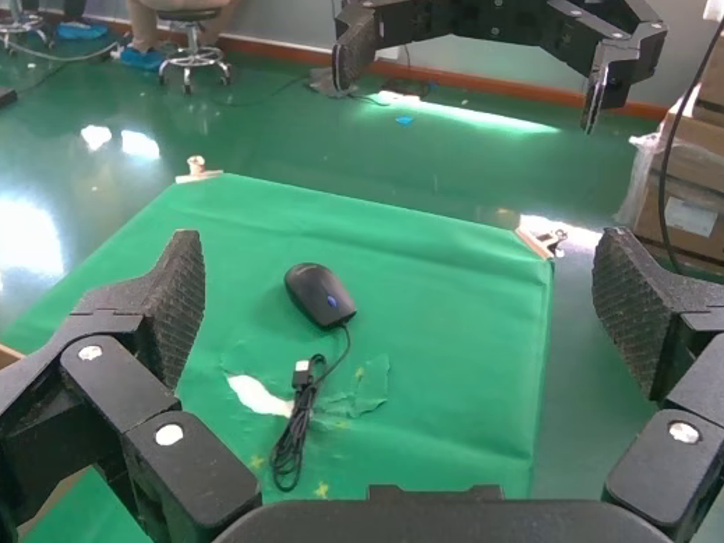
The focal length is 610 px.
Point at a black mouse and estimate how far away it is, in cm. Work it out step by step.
Position in the image: (320, 295)
Edge pixels: (299, 308), (339, 281)
Span in the image = √((339 - 299)² + (308 - 281)²) = 48 px
Actual span ≈ 6.2 cm
Distance = focal length × actual span / span in the image = 610 × 6.2 / 48 = 78.8 cm
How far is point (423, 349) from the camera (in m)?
0.70
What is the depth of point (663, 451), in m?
0.08
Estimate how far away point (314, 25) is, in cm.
234.2
